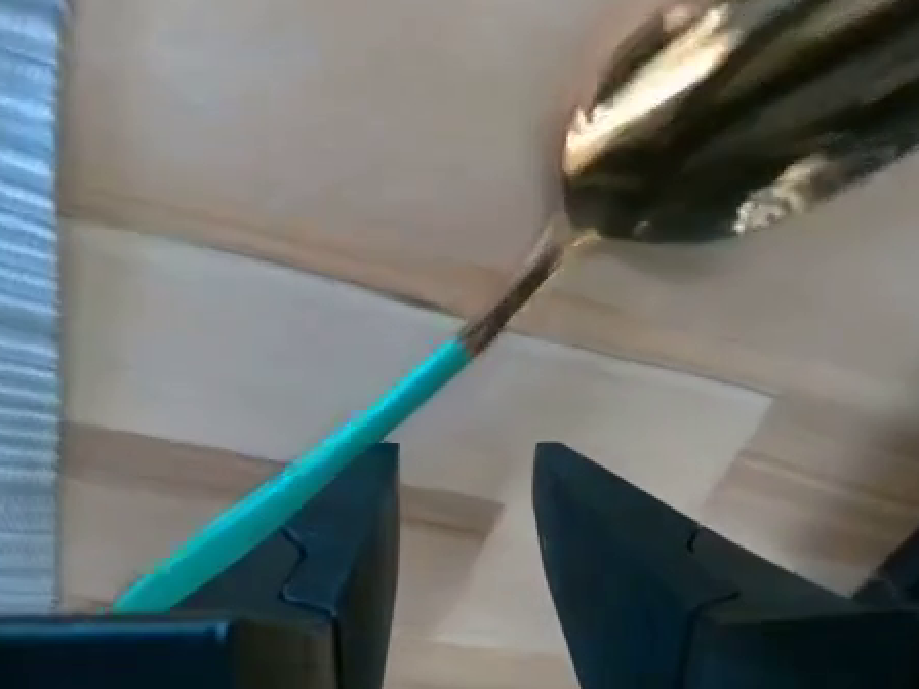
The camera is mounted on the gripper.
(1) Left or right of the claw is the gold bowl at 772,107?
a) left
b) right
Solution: b
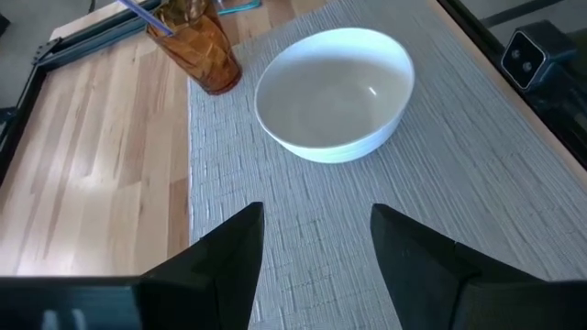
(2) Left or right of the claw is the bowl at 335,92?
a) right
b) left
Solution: a
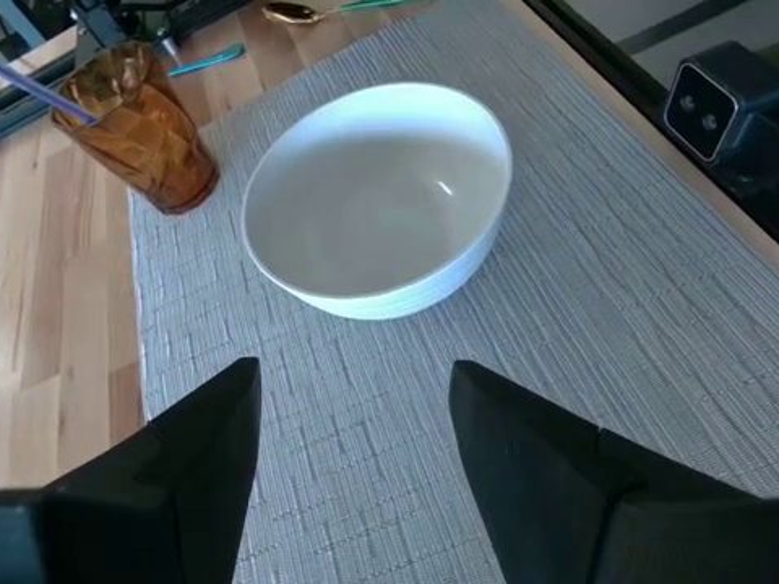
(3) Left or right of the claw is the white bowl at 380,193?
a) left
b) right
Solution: b
